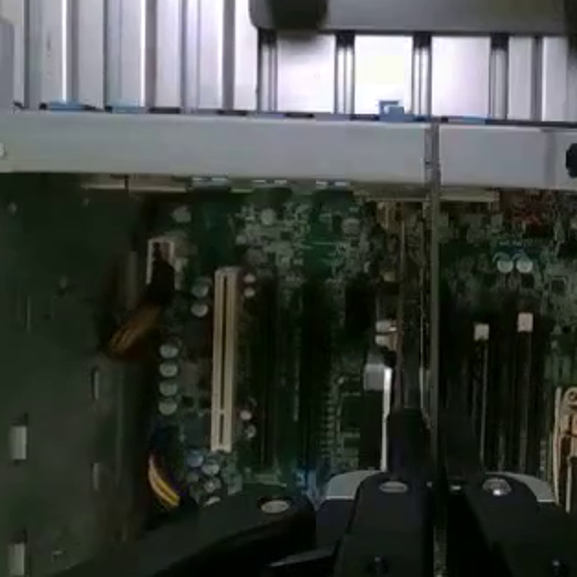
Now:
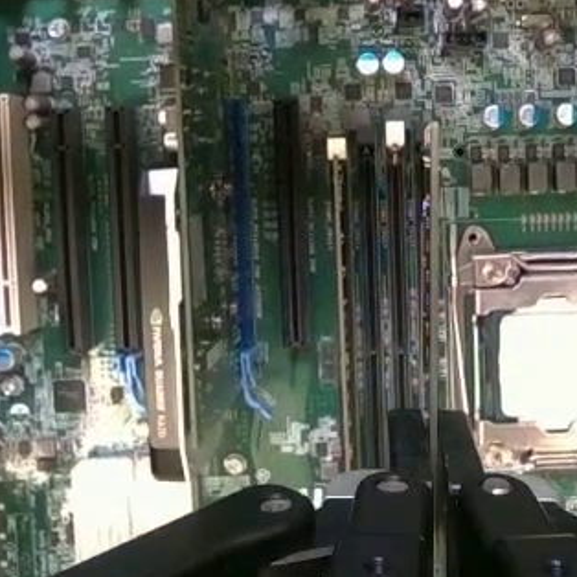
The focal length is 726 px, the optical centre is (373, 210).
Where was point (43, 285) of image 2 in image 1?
[248, 414]
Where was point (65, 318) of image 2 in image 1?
[261, 438]
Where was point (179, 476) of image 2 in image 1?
out of view
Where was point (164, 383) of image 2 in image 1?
hidden
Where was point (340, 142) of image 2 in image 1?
[485, 327]
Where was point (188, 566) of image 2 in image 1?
on the gripper
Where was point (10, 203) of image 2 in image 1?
[230, 352]
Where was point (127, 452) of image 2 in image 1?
hidden
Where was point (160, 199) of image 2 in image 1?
[379, 389]
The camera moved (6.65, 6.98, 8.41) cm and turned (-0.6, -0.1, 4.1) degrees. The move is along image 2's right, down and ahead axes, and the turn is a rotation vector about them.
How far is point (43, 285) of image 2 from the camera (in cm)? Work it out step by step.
Same point in image 1: (248, 414)
Lens distortion: small
Without the rotation = (248, 414) rotated by (0.6, 0.1, -4.1) degrees = (264, 414)
Disparity in x = 264 - 43 = 221 px
Pixels from centre = 264 - 373 = -109 px
Depth = (focal length * move right - pixels from centre * move ahead) / disparity = (726 * 6.65 - (-109) * 8.41) / 221 = (4827.9 - (-916.69)) / 221 = 5744.59 / 221 = 26.0 cm
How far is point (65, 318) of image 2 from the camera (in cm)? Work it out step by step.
Same point in image 1: (261, 438)
Lens distortion: small
Without the rotation = (261, 438) rotated by (0.6, 0.1, -4.1) degrees = (279, 437)
Disparity in x = 279 - 65 = 214 px
Pixels from centre = 279 - 373 = -94 px
Depth = (focal length * move right - pixels from centre * move ahead) / disparity = (726 * 6.65 - (-94) * 8.41) / 214 = (4827.9 - (-790.54)) / 214 = 5618.44 / 214 = 26.3 cm
